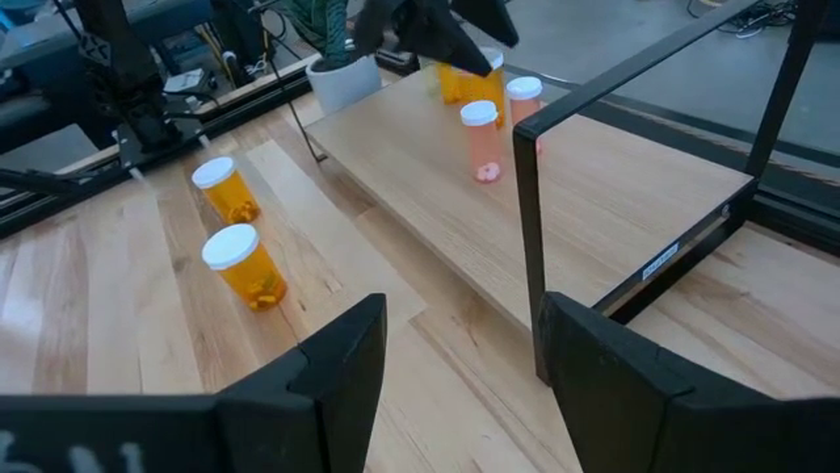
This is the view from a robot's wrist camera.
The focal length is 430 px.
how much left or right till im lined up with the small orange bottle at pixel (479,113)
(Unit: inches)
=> Right 1.1 inches
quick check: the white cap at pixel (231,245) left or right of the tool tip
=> Left
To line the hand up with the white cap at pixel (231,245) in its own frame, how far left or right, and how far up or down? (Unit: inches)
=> Left 6.5 inches; down 2.7 inches
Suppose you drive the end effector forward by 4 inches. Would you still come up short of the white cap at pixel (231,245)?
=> Yes
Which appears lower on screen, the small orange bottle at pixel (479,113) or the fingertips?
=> The fingertips
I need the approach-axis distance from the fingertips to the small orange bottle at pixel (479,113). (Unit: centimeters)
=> 23.3 centimeters
